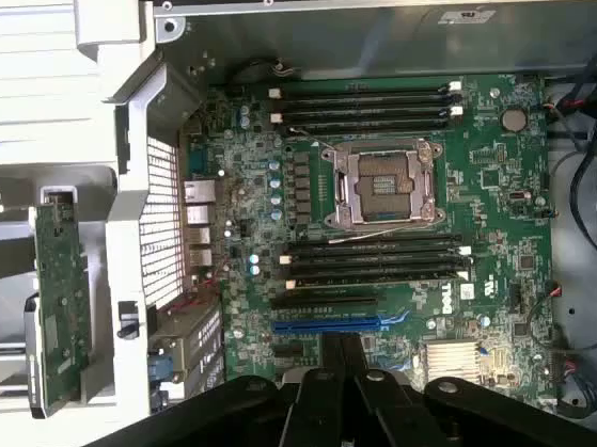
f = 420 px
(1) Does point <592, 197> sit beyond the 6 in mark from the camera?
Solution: yes
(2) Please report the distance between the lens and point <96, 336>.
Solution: Estimated at 38.1 cm.
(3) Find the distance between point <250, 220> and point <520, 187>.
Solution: Around 23.1 cm.
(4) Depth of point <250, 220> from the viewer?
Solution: Point <250, 220> sits about 35.6 cm away.
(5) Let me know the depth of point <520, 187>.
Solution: Its depth is about 35.2 cm.
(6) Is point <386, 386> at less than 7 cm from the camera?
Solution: no
